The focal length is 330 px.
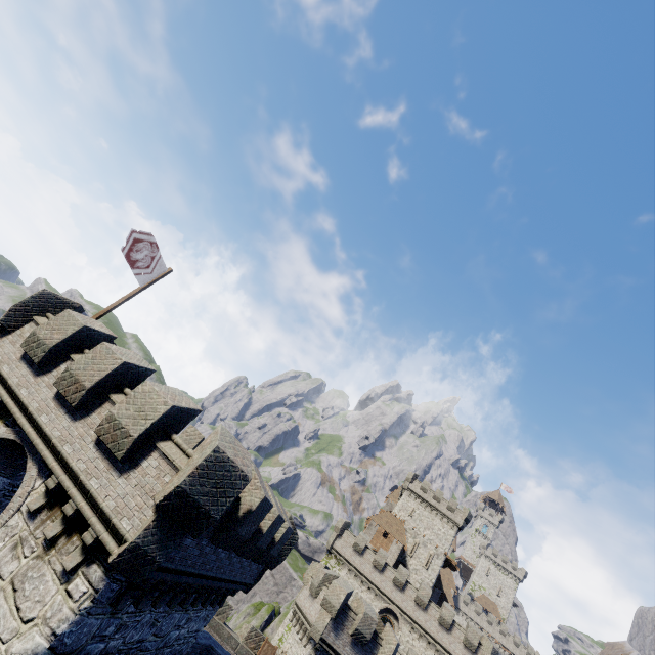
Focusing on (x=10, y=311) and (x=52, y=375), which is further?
(x=10, y=311)

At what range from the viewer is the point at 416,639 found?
3762 cm

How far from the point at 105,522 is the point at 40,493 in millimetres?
2395

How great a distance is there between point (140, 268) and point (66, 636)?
11.7 metres

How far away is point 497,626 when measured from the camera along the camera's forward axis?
77562 millimetres

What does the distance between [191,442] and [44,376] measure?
34.1 ft

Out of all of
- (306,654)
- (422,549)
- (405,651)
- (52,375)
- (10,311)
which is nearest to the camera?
(52,375)

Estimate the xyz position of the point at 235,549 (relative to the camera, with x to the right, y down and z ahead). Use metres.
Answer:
(-3.16, 7.64, 11.29)

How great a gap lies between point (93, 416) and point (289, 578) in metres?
79.7

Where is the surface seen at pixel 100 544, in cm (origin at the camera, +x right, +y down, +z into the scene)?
(-543, 521, 785)

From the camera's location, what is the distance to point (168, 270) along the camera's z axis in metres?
15.2

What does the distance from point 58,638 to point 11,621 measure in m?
1.12

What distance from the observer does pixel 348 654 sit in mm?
23656

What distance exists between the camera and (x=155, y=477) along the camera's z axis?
833 centimetres

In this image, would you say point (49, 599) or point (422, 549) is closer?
point (49, 599)

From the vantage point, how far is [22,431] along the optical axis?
9.78 metres

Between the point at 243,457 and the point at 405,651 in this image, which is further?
the point at 405,651

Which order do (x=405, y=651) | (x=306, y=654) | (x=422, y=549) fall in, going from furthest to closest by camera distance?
1. (x=422, y=549)
2. (x=405, y=651)
3. (x=306, y=654)

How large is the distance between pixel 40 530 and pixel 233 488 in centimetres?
485

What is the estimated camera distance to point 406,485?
58812 millimetres

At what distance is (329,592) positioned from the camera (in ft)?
81.3

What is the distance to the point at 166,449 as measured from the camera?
8703 millimetres

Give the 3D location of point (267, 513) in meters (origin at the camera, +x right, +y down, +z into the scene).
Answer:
(-1.98, 6.13, 10.80)
